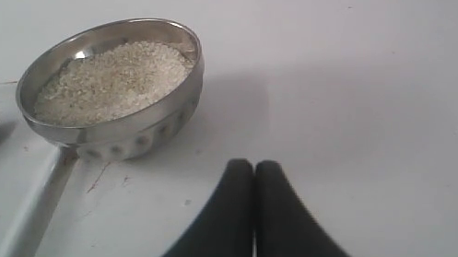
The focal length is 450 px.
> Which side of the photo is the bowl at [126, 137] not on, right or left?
right
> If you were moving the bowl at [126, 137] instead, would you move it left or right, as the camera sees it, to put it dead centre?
right
